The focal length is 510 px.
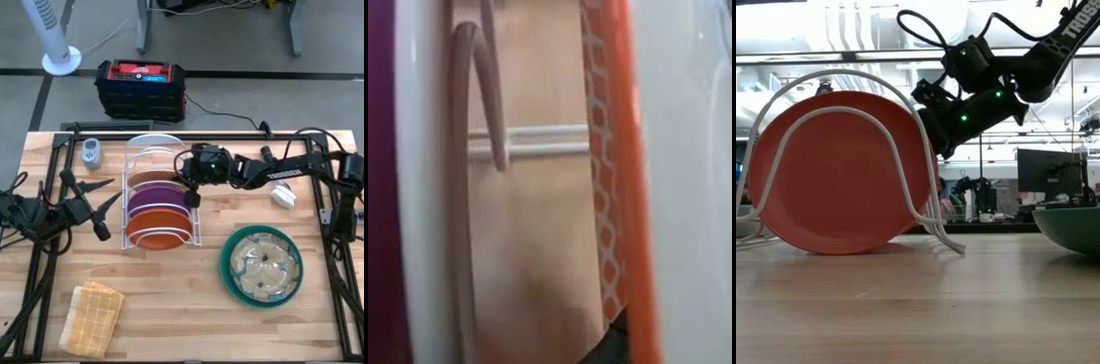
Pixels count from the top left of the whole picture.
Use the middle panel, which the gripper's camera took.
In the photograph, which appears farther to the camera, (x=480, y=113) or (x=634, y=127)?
(x=480, y=113)

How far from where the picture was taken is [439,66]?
0.229ft

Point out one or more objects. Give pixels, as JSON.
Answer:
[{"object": "orange-patterned plate", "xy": [670, 157]}]

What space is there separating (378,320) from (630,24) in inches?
2.34

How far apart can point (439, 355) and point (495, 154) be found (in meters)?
0.227

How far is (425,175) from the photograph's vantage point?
2.66 inches

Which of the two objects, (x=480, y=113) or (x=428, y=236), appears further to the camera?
(x=480, y=113)

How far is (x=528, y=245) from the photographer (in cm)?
26.0

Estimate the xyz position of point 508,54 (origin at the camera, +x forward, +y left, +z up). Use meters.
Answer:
(0.376, 0.026, 0.089)

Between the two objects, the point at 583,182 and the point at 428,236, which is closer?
the point at 428,236

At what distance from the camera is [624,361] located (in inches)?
2.50

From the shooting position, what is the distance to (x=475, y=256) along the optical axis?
256 mm

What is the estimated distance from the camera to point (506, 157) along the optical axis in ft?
0.971

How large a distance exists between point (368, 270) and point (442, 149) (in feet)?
0.087

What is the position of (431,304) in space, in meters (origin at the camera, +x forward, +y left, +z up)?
(0.068, 0.014, -0.015)

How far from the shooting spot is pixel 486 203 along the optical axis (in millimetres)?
278

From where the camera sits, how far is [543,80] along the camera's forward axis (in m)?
0.355

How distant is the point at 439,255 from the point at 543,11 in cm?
37.9
